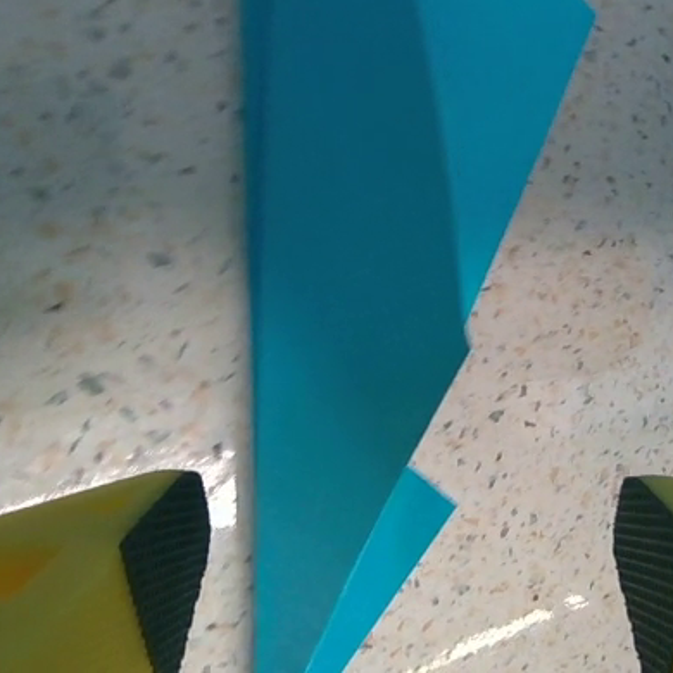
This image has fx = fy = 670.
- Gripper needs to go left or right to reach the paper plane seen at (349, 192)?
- Left
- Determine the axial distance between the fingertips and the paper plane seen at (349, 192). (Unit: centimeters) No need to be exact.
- About 6 centimeters
